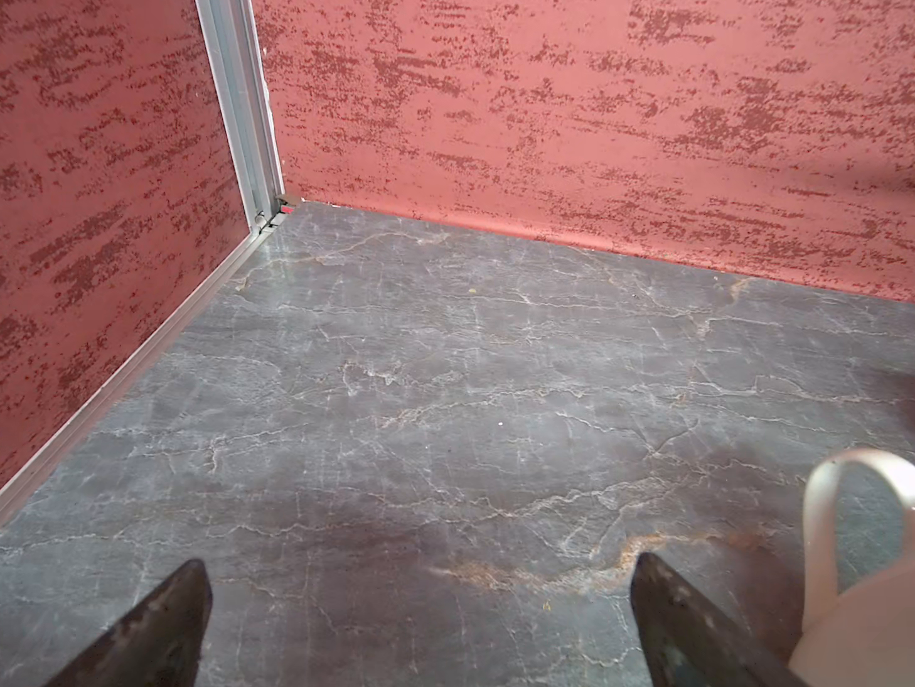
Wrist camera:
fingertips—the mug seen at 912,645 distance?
13.7 cm.
